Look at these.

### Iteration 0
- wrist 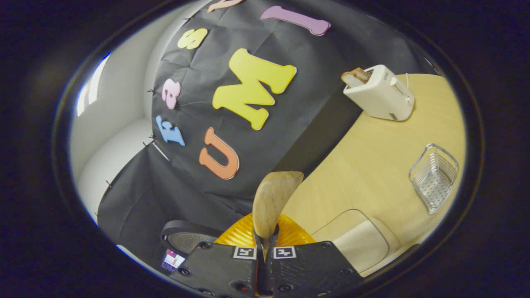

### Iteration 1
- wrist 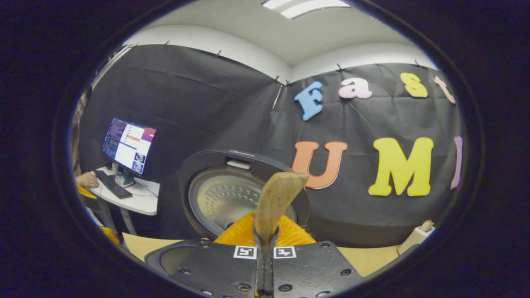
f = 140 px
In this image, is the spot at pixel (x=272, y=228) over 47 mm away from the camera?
yep
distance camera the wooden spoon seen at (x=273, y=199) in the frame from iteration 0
94 mm
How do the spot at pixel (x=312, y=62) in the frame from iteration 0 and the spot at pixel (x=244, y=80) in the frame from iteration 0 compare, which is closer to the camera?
the spot at pixel (x=312, y=62) in the frame from iteration 0
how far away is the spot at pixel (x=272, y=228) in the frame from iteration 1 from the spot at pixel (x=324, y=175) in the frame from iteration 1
683 mm
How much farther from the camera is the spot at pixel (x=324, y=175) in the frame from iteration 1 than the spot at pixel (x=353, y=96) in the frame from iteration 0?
354 mm
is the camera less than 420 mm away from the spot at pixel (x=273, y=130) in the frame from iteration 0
nope
